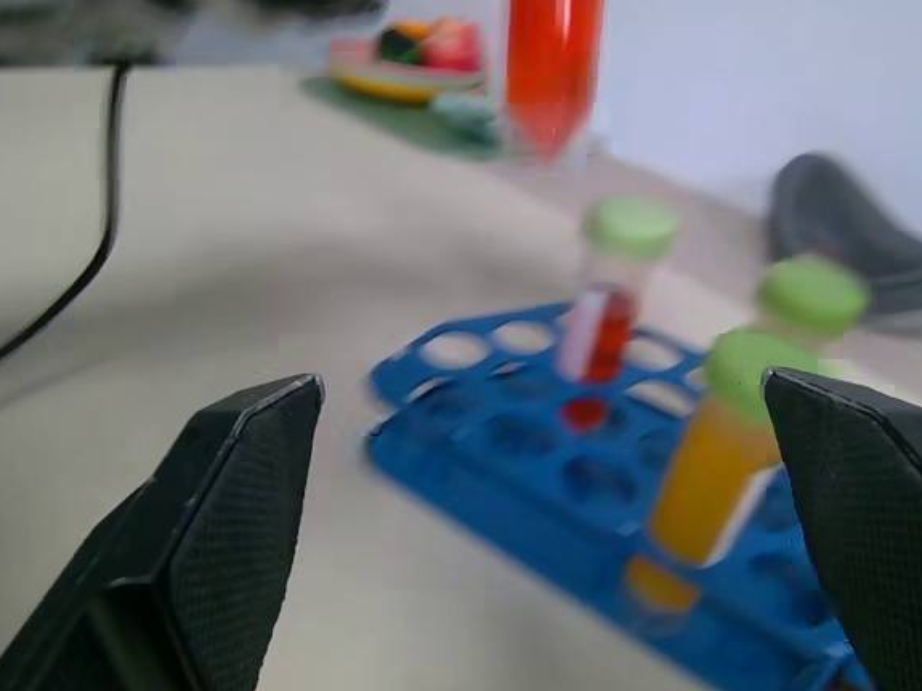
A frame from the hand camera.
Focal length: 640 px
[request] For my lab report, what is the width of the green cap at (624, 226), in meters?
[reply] 0.034 meters
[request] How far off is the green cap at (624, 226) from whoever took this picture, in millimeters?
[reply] 238 millimeters
